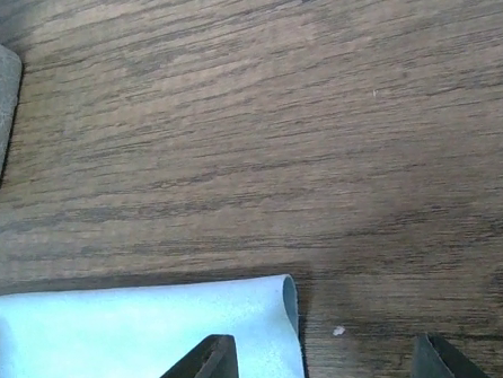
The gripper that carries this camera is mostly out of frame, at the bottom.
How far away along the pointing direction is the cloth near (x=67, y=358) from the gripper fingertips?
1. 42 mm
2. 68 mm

1

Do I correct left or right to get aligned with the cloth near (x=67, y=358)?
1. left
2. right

1

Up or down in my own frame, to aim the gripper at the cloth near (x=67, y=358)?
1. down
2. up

1

